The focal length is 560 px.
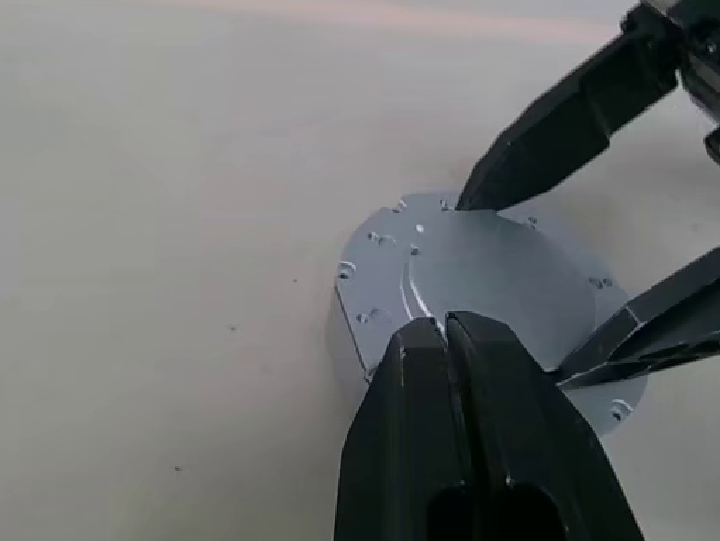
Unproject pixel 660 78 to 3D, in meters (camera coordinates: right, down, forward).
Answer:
(0.080, -0.051, 0.144)

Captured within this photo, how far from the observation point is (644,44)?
139mm

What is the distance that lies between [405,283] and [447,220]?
3.0 cm

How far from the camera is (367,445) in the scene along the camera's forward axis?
69 mm

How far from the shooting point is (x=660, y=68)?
142 millimetres

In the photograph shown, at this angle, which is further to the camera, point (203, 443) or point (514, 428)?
point (203, 443)

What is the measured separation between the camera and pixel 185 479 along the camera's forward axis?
0.127m

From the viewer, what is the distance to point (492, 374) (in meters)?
0.073

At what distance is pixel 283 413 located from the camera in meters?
0.138

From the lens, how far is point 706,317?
0.107 meters

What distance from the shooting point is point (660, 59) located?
14.0cm

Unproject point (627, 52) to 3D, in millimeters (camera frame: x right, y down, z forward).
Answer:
(70, -57, 142)

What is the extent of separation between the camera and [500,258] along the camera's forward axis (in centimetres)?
15.6

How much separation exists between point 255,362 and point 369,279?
0.037m

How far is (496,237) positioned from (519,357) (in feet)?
0.289

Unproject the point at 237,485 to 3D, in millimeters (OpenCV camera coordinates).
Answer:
(-28, 49, 127)

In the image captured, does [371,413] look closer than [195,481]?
Yes

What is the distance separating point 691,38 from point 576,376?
0.271 ft

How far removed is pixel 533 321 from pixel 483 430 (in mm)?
83

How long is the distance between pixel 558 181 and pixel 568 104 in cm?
2.6

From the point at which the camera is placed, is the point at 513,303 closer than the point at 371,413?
No
